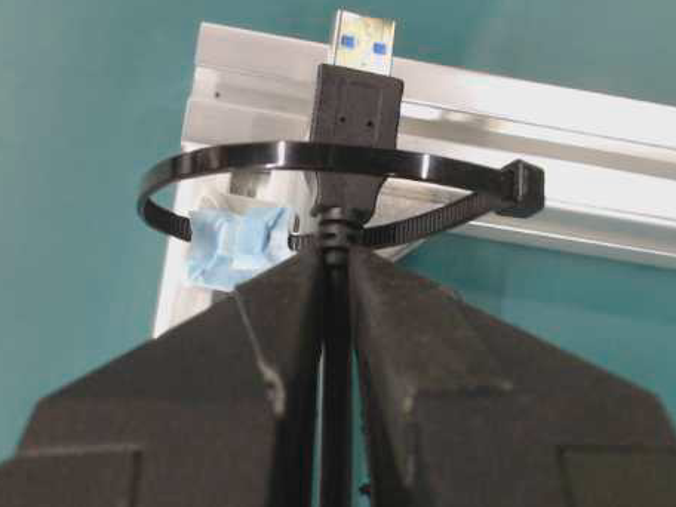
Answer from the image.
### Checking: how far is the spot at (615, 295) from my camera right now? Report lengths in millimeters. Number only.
234

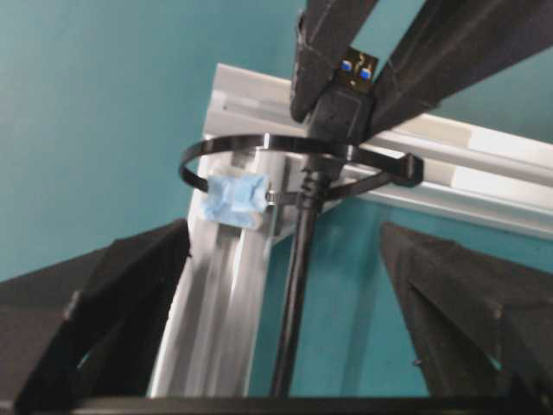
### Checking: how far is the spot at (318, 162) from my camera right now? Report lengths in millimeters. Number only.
151

